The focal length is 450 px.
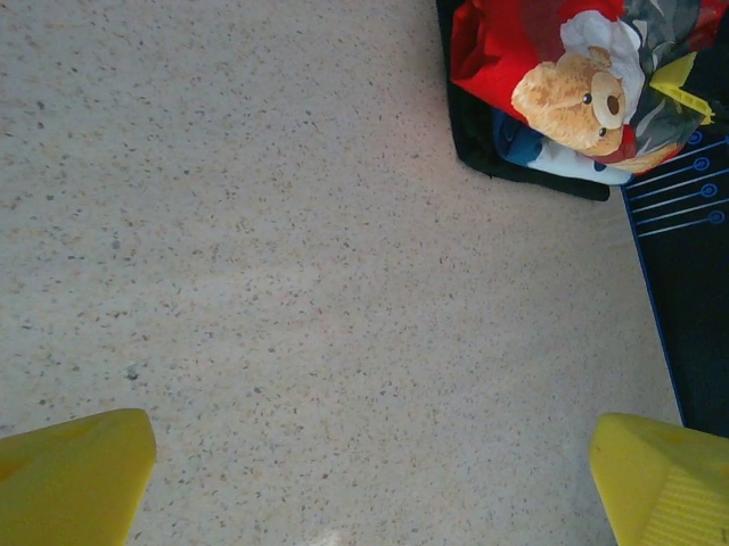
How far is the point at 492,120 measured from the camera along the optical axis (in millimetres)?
432

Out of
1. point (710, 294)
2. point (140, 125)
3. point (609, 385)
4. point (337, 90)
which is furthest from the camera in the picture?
point (710, 294)

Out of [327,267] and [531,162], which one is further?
[531,162]

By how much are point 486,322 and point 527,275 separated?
0.09m

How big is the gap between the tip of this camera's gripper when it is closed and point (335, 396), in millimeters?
219

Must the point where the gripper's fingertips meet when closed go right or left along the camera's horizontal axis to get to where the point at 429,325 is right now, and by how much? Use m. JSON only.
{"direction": "right", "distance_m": 0.053}

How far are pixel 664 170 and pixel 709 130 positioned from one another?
0.225ft

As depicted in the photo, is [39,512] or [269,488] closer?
[39,512]

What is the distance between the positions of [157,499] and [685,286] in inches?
26.47

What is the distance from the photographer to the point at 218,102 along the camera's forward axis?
298 millimetres

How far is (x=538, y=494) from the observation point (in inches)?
15.92

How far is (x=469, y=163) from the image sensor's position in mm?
432

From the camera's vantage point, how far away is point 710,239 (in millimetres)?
578

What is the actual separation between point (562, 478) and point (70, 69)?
0.51 metres

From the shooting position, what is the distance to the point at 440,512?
1.107 ft

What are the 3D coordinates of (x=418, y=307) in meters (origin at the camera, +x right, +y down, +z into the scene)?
(0.044, 0.029, 0.365)

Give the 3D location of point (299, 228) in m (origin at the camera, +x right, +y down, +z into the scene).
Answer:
(-0.046, -0.031, 0.315)

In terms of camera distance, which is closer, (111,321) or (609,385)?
(111,321)

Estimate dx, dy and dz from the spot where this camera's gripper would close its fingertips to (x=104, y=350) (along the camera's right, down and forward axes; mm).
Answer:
(-139, 7, 139)

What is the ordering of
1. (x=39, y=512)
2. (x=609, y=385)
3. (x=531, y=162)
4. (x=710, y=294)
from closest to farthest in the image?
(x=39, y=512)
(x=531, y=162)
(x=609, y=385)
(x=710, y=294)

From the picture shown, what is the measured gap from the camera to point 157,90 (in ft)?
0.90

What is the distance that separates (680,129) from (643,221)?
0.26m

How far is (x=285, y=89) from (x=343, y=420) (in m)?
0.24

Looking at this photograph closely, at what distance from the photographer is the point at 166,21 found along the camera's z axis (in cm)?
28.8

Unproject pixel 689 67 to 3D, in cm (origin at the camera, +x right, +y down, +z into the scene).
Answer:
(28.7, -18.1, 38.7)

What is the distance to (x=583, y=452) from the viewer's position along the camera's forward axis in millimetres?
457

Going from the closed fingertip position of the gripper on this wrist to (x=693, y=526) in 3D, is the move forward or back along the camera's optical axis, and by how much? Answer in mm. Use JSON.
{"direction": "back", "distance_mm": 27}
